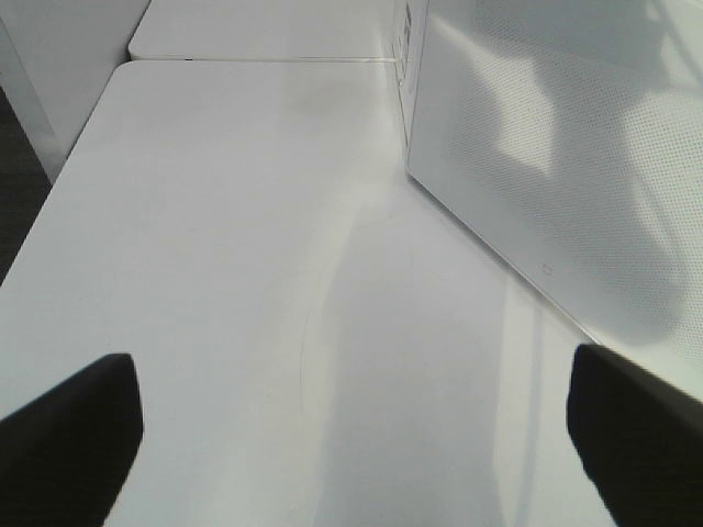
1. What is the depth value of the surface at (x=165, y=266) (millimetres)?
482 mm.
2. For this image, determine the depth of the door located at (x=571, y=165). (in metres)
0.377 m.
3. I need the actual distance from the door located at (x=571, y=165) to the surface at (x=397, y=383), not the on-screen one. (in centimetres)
20.0 cm.
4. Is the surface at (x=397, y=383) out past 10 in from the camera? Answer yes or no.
Yes.
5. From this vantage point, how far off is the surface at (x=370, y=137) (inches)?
24.2 in.
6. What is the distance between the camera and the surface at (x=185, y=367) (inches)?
16.2 in.
